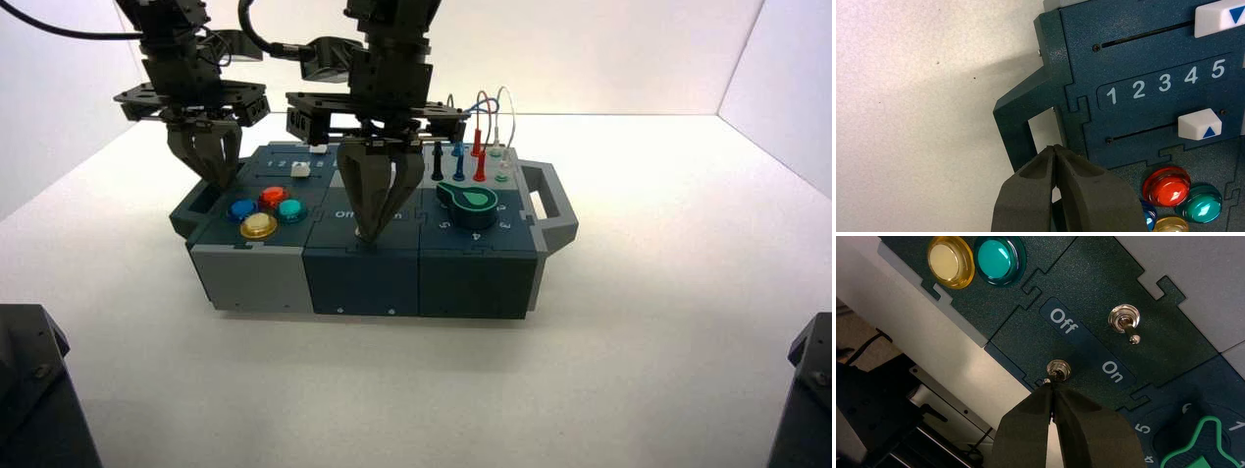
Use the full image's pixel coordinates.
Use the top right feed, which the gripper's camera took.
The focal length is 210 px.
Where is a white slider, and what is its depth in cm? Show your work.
Position in the image: (1200, 125)
Opposite edges: (1195, 111), (1203, 139)
Size in pixels = √((1203 - 1195)² + (139 - 111)²) = 29 px
True size ≈ 1.6 cm
Depth = focal length × true size / size in pixels = 210 × 1.6 / 29 = 11.6 cm
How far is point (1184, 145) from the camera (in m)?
0.134
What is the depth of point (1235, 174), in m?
0.147
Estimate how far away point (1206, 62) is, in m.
0.113
